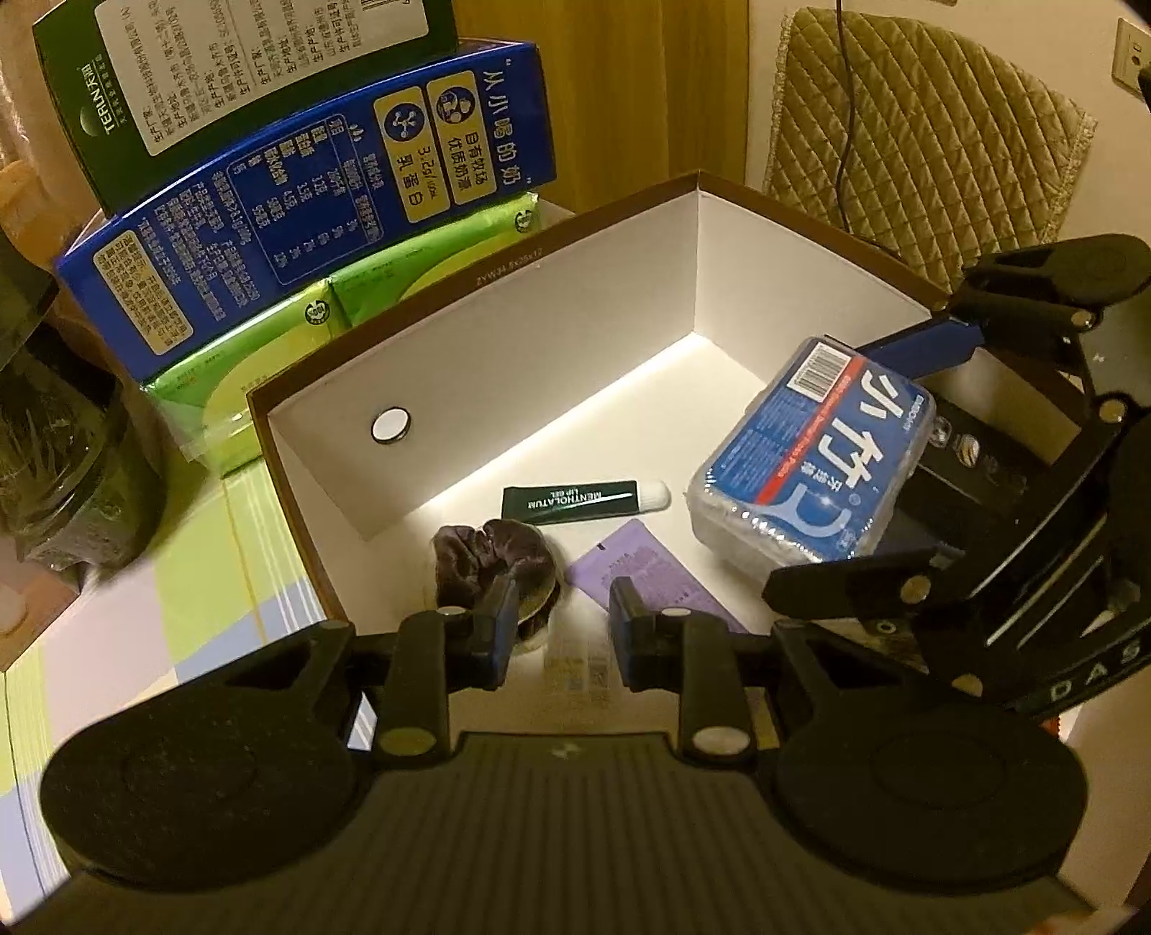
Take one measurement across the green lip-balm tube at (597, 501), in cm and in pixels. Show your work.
Real size ≈ 8.6 cm
Endpoints: (500, 507), (670, 497)
Size in pixels = √((670 − 500)² + (507 − 497)²) = 170 px
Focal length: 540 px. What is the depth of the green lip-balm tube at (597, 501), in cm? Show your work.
Depth = focal length × real size ÷ size in pixels = 540 × 8.6 ÷ 170 = 27.3 cm
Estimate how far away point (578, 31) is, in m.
0.44
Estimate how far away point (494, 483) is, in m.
0.28
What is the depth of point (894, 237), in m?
0.56
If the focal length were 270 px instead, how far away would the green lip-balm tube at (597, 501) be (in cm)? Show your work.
Depth = focal length × real size ÷ size in pixels = 270 × 8.6 ÷ 170 = 13.7 cm
